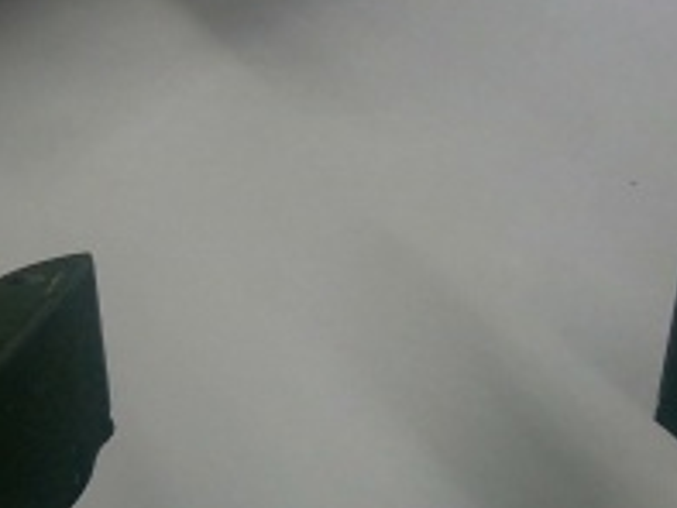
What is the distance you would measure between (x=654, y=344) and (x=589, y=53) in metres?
0.077

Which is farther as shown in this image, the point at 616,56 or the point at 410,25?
the point at 410,25

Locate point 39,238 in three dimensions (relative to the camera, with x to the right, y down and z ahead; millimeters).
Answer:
(-81, -4, 202)

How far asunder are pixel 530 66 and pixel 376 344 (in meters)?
0.081

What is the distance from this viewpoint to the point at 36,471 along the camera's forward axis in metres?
0.079

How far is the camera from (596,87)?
0.180 meters

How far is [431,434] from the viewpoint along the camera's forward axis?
0.488 feet

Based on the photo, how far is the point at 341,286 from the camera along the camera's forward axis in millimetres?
171

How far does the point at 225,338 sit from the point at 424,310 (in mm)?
46

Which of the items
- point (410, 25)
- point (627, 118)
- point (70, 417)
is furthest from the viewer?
point (410, 25)

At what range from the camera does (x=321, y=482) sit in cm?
14.9

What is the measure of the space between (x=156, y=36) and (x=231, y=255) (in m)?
0.085

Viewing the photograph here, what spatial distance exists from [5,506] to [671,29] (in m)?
0.176

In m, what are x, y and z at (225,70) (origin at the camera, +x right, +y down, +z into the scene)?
(-0.032, -0.051, 0.214)

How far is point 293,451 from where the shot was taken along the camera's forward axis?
0.505 feet

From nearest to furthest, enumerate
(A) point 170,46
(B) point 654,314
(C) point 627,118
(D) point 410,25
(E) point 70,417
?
(E) point 70,417, (B) point 654,314, (C) point 627,118, (D) point 410,25, (A) point 170,46

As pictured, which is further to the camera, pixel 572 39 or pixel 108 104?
pixel 108 104

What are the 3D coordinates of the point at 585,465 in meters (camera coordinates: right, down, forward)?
(0.047, 0.040, 0.138)

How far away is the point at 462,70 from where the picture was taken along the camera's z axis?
19.3 cm

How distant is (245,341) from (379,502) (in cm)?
4.9

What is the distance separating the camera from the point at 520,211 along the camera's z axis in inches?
6.63

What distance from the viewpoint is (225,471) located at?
15.6 centimetres

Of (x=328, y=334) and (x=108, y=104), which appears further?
(x=108, y=104)
